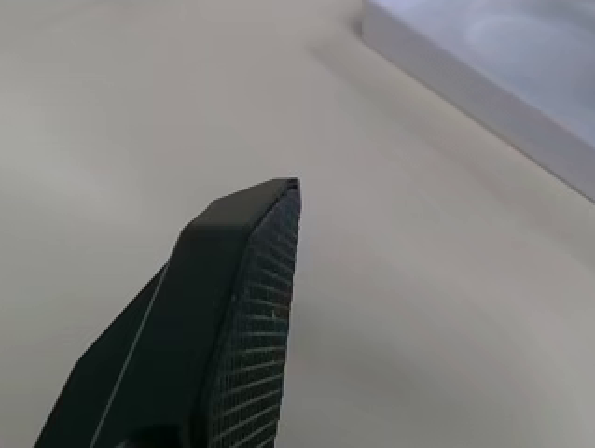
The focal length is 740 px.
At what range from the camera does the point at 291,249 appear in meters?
0.099

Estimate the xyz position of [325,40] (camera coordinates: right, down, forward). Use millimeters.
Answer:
(11, -70, 273)

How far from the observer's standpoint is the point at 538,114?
21.9cm

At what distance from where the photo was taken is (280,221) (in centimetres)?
9.2

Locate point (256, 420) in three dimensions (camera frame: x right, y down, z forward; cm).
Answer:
(-0.4, 2.0, 7.7)

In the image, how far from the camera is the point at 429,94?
252 millimetres

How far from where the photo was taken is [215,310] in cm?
7.0

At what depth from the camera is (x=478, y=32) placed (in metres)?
0.269

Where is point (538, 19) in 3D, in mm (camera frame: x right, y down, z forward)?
(95, -80, 273)

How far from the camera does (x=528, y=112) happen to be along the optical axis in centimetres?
22.1

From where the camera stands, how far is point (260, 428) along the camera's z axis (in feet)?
0.259

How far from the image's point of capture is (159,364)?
0.067 metres
